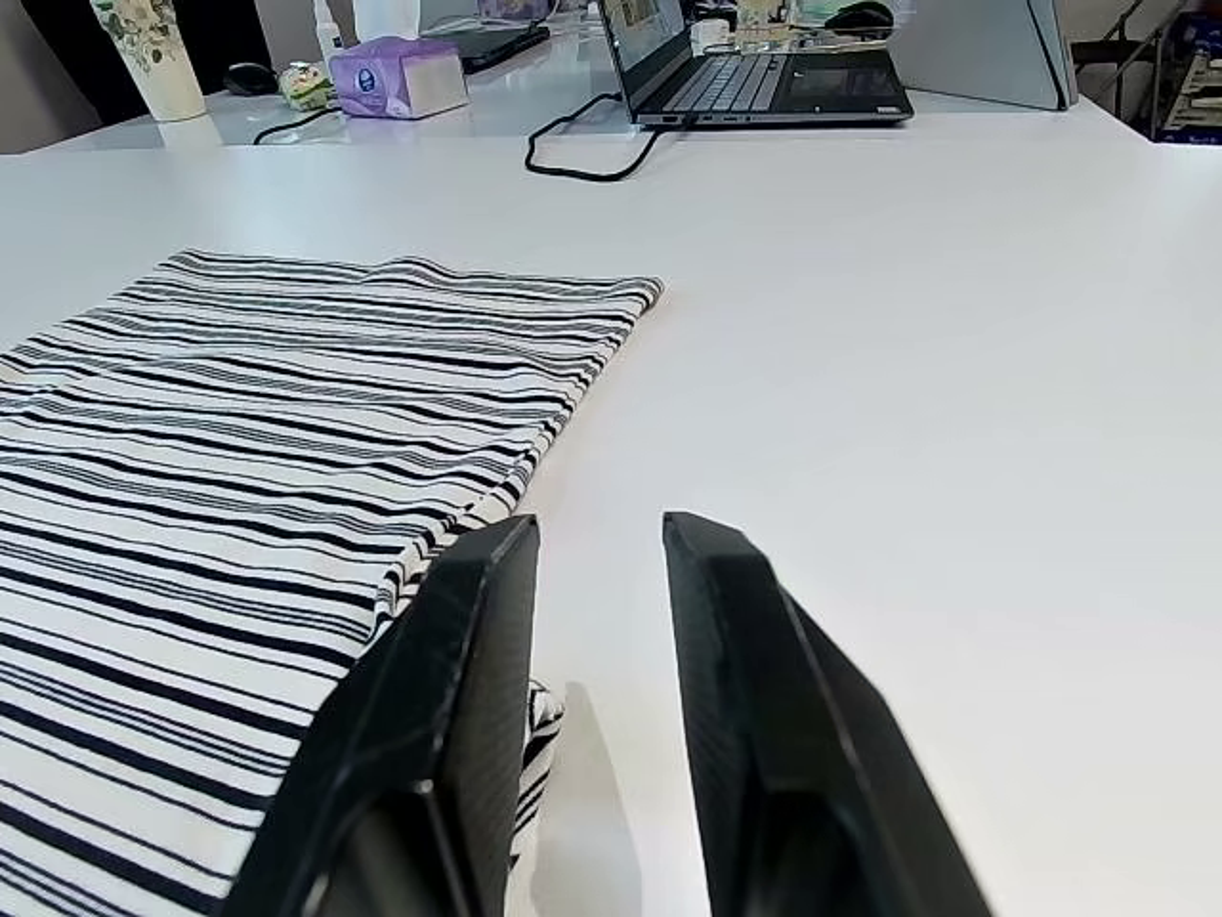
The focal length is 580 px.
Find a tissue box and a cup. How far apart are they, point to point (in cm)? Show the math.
Tissue box: pixel (401, 75), depth ≈ 62.0 cm
Cup: pixel (153, 48), depth ≈ 68.1 cm
Difference across the image ≈ 33.7 cm
Depth difference = 68.1 - 62.0 = 6.1 cm
Total distance = √(difference across the image² + depth difference²) = √(33.7² + 6.1²) = 34.2 cm
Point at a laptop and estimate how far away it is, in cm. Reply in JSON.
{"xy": [766, 67], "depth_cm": 66.6}
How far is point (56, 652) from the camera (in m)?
0.17
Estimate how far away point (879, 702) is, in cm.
6.2
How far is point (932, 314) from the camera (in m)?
0.28
